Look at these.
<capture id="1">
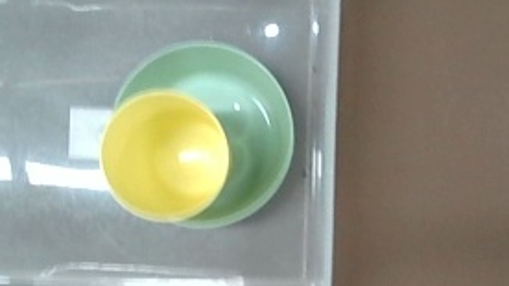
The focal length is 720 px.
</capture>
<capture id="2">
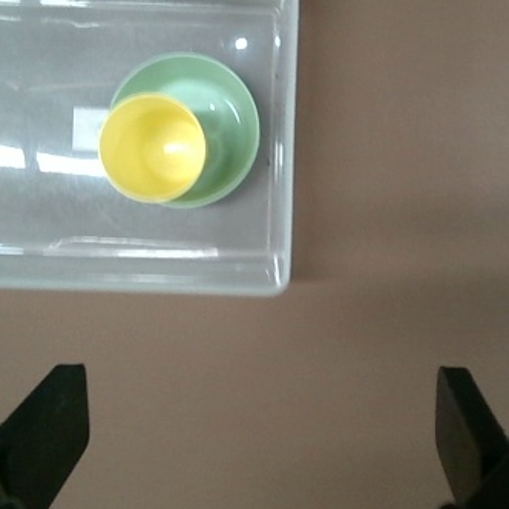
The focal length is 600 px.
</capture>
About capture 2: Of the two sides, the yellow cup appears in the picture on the left.
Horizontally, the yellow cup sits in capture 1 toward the left.
